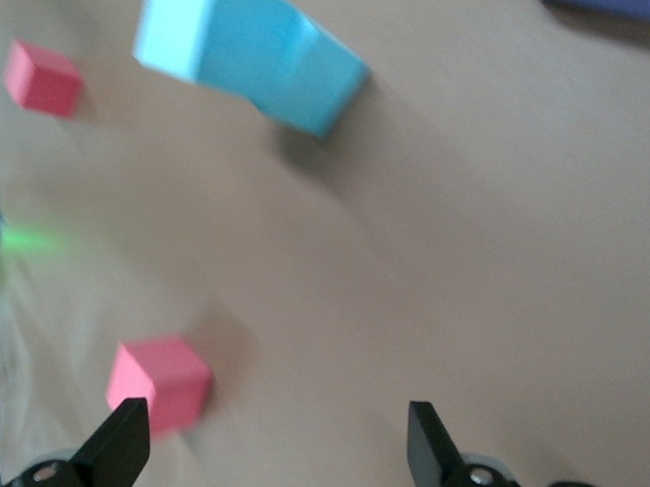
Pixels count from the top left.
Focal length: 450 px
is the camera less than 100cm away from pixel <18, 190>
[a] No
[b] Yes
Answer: b
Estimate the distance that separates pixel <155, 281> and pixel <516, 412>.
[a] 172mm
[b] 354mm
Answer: b
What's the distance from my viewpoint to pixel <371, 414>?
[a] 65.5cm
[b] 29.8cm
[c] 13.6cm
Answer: b
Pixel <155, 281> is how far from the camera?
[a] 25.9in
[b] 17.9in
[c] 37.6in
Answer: b
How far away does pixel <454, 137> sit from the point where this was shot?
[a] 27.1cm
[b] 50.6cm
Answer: a
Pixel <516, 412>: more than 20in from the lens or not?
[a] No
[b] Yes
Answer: a
